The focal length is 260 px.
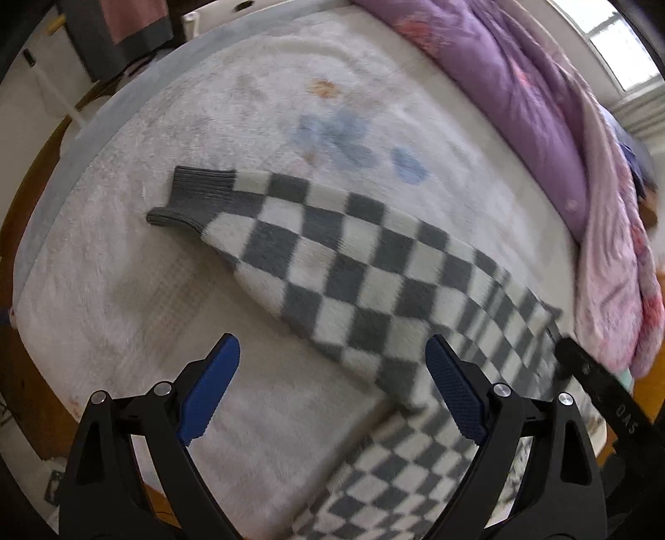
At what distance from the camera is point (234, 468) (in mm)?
240

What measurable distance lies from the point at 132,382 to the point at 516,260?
0.608m

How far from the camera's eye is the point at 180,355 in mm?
242

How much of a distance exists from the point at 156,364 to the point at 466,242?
1.453ft

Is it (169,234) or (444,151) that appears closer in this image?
(169,234)

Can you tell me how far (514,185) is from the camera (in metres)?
0.378

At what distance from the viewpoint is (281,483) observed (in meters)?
0.250

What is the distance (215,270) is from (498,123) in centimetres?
57.6

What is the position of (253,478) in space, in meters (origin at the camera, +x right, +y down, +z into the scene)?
(-0.109, 0.284, 0.243)

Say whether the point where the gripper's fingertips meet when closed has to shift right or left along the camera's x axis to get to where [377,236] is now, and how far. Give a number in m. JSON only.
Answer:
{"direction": "right", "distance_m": 0.049}

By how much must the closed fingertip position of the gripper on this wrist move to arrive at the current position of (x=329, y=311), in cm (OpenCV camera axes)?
(-0.4, 0.8, 12.1)

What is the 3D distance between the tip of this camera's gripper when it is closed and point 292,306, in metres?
0.117

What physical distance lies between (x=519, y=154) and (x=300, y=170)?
46.8 cm

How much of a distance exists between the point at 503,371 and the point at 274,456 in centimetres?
36.0

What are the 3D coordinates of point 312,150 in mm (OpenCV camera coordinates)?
(-26, -147, 291)

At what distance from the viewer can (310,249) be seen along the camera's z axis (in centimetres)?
25.8

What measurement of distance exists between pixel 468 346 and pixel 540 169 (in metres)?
0.440

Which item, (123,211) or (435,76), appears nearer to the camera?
(123,211)

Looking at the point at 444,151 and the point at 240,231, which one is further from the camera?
the point at 444,151

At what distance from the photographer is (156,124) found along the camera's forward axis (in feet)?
0.810

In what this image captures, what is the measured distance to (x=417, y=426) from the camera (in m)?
0.269

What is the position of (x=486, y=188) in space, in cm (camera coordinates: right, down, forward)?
(25.3, -13.3, 35.4)

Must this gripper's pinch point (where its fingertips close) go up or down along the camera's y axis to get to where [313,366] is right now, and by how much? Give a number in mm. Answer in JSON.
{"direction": "down", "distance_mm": 76}

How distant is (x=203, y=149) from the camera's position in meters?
0.260

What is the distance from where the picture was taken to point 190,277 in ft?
0.827
